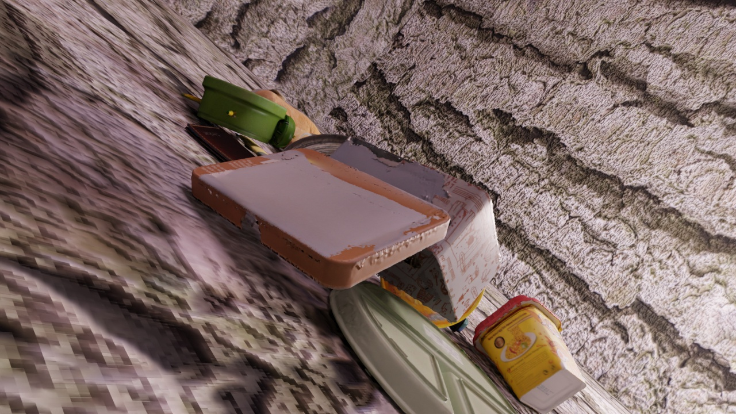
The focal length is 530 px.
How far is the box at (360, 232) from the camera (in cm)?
47.2
